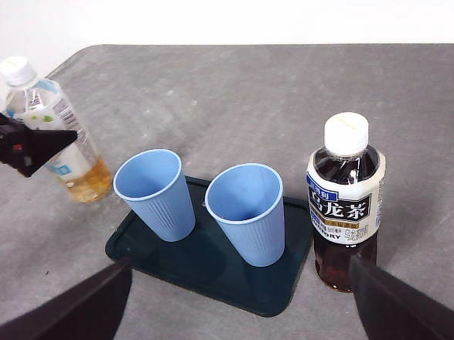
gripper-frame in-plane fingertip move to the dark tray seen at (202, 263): Left 48 millimetres, down 177 millimetres
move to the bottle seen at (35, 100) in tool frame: Left 240 millimetres, up 15 millimetres, forward 314 millimetres
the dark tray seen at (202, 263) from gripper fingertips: 322 millimetres
